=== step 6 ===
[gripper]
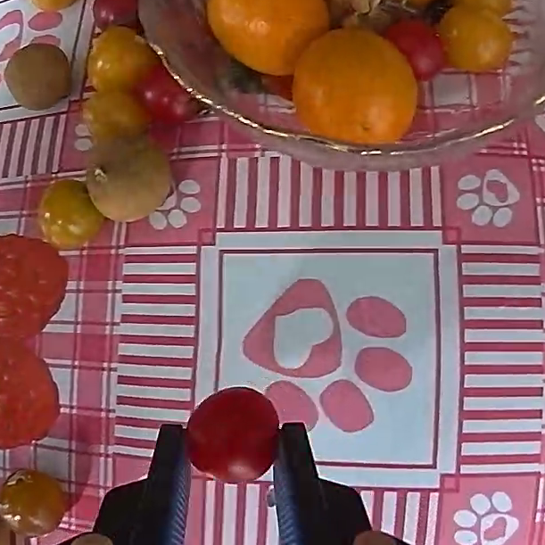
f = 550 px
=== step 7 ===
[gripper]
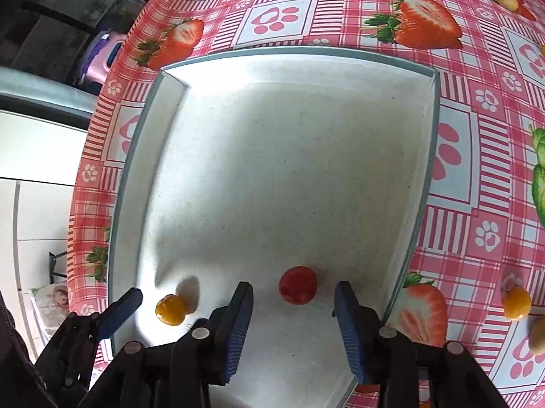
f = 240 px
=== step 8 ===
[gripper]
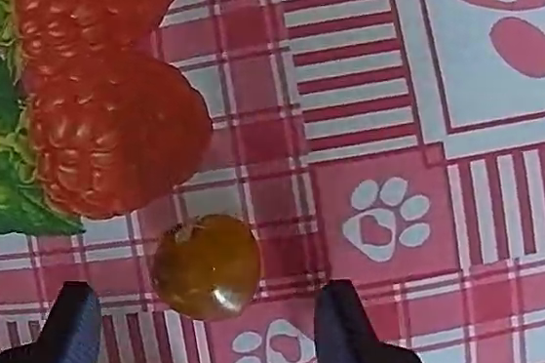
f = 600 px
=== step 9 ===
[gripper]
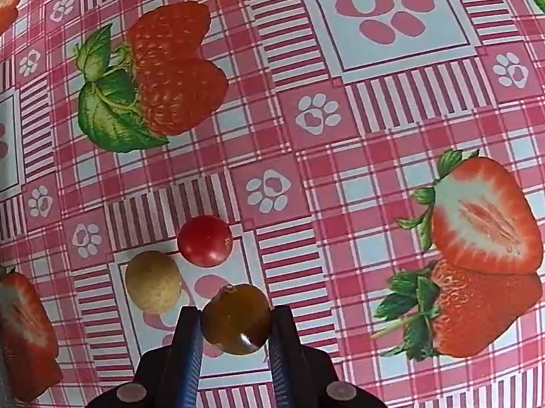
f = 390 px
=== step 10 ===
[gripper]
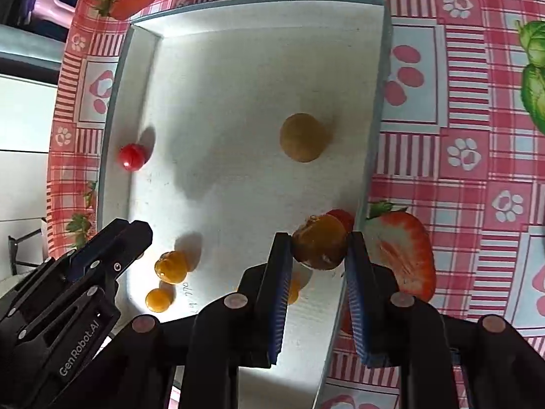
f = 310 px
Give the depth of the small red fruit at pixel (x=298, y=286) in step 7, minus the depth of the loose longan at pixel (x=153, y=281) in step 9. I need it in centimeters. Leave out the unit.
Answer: -3.0
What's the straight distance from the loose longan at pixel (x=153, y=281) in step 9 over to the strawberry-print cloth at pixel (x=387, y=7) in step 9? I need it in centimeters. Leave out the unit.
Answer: 16.4
